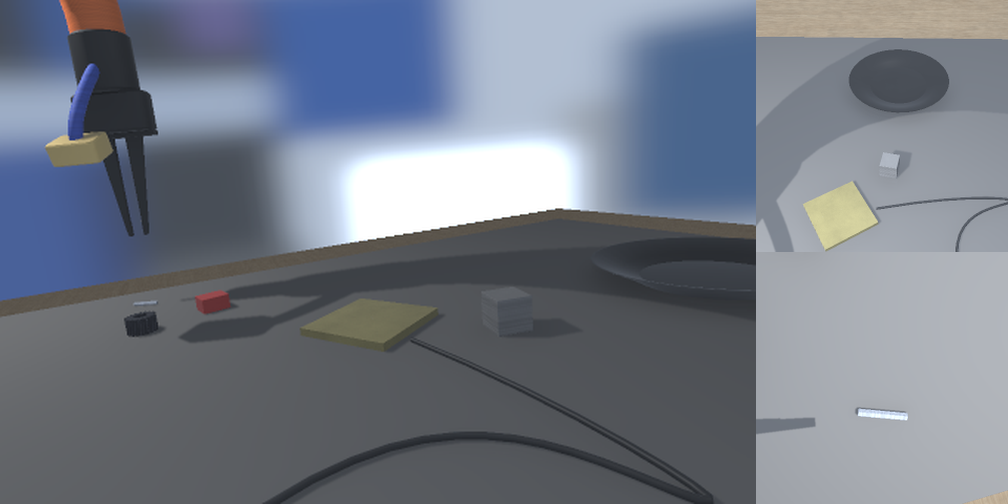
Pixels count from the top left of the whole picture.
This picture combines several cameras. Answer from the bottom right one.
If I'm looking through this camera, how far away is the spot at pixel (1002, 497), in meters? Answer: 1.145 meters
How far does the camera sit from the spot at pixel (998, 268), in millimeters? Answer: 182 millimeters
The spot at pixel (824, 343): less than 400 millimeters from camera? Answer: Yes
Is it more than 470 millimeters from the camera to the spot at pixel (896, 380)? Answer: No
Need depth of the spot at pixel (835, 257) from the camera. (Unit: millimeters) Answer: 177 millimeters
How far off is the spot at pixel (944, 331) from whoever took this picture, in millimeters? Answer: 192 millimeters
